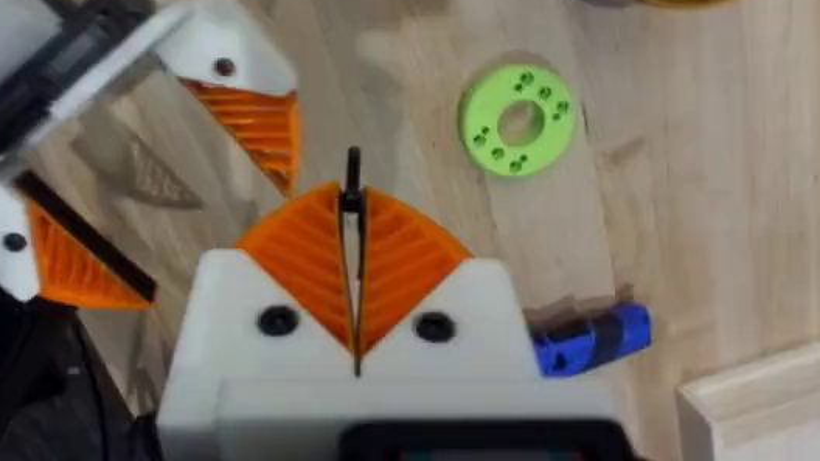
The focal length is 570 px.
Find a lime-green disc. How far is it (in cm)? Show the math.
Position in the image: (516, 86)
Edges: (460, 121), (573, 121)
Apparent size = 573 - 460 = 113 px
Physical size ≈ 8.9 cm
Depth = focal length · physical size / apparent size = 570 · 8.9 / 113 = 44.9 cm
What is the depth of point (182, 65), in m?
0.242
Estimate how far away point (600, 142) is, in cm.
46.8
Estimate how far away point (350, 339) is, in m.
0.139
